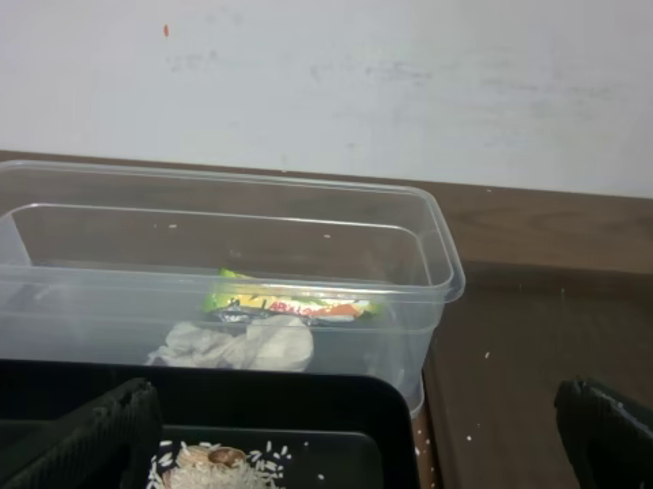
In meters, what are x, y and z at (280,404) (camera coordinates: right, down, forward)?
(-0.027, 0.095, 0.264)

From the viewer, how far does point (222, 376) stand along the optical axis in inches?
10.12

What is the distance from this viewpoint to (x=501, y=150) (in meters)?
0.59

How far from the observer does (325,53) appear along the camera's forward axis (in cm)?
53.4

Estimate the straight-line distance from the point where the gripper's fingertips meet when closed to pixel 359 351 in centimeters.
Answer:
16.8

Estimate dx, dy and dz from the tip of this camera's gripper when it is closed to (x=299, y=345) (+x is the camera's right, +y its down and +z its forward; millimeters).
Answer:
(-21, 25, 163)

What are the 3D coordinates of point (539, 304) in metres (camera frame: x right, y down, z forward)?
(0.191, 0.054, 0.384)

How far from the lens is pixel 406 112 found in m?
0.57

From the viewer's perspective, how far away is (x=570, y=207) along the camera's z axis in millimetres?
572

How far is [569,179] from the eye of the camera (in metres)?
0.61

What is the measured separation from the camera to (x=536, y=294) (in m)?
0.40

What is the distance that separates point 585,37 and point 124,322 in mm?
579

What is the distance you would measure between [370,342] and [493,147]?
0.43 meters

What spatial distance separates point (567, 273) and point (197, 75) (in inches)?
18.87

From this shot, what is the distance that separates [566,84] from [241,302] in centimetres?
51.9

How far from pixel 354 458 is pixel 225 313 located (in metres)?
0.11

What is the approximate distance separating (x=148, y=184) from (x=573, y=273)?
1.288 ft

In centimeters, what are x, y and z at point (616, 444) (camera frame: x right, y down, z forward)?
(5.1, 3.5, 7.3)

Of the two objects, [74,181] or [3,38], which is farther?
[3,38]

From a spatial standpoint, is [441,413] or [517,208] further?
[517,208]

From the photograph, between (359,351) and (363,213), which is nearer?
(359,351)

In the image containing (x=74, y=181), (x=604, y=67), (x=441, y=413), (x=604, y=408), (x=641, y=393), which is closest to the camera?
(x=604, y=408)

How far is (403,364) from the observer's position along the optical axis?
26.7cm

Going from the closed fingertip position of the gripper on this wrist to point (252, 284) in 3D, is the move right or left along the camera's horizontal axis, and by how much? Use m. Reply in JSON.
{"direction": "left", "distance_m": 0.043}

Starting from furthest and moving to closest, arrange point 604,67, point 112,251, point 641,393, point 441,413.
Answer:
1. point 604,67
2. point 112,251
3. point 641,393
4. point 441,413

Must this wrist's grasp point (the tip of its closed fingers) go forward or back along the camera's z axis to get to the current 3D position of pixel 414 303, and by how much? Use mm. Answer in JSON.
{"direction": "forward", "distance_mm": 136}

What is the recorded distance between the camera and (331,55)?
21.02 inches
